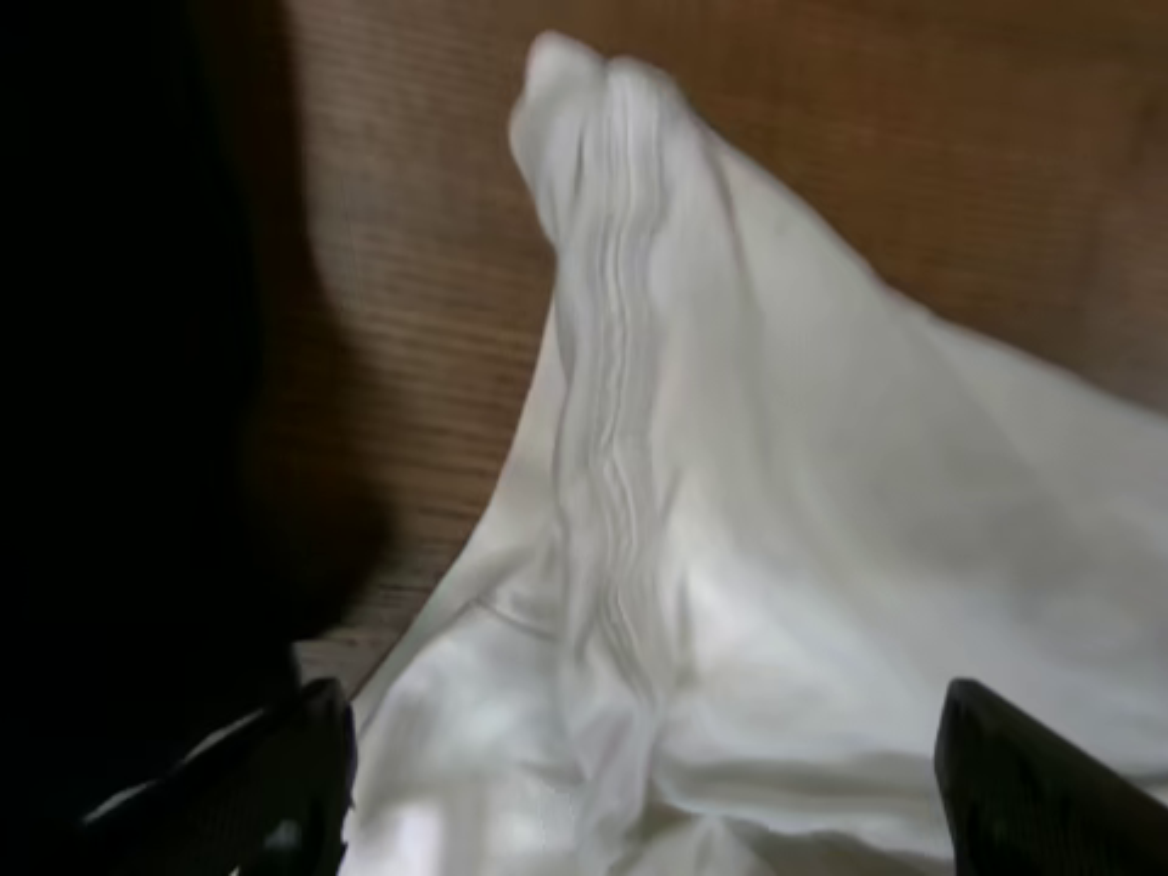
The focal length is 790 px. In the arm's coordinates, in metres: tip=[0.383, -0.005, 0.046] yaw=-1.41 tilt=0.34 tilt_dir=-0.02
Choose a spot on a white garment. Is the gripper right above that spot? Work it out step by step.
White garment: pixel (833, 512)
Spot straight below the gripper: (629, 582)
Gap right in the image ≈ 0.039 m
Gap up in the image ≈ 0.013 m
Image right, in the arm's axes = (cos(yaw), sin(yaw)) = (cos(-1.41), sin(-1.41)) = (0.160, -0.987)
Image up, in the arm's axes = (-sin(yaw), cos(yaw)) = (0.987, 0.160)
Move = gap right * image right + gap up * image up = 0.039 * (0.160, -0.987) + 0.013 * (0.987, 0.160) = (0.019, -0.036) m
Target = tip + move = (0.383, -0.005) + (0.019, -0.036) = (0.402, -0.041) m
Distance to move = sqrt(0.019^2 + (-0.036)^2) = 0.041 m
Lined up (within 0.02 m)? 0.041 >= 0.02, so no
